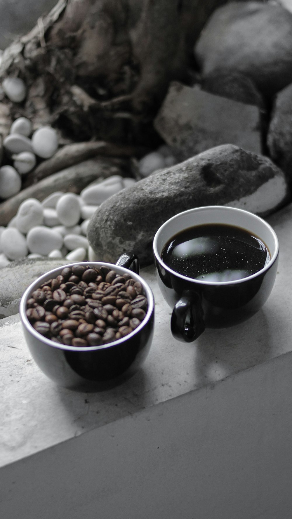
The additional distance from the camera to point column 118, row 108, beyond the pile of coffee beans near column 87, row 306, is 453 mm.
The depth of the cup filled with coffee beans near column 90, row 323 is 445 mm.
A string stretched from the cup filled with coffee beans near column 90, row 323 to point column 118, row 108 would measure 519 mm.
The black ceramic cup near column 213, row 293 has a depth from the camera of 460 mm.
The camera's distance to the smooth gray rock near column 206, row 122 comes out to 851 mm.
